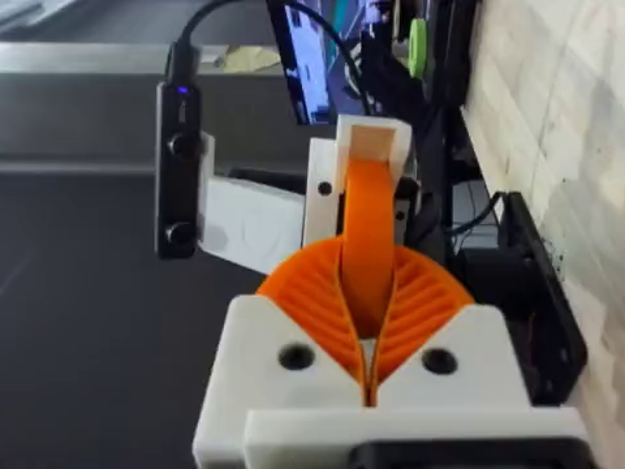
How far away from the viewer does pixel (74, 439) sit?
2.09 m
Range to pixel (332, 90)?
1.66 m
Depth ordering question: pixel (69, 245) in front of pixel (159, 358) relative to the camera?
no
Tell me if pixel (143, 430) is nearer to the camera than 4 m.
yes
Please compute the straight-line distance between pixel (74, 439) and pixel (69, 245).
1.26 m
Any idea how far pixel (143, 430) is from pixel (159, 358)?
0.35 m
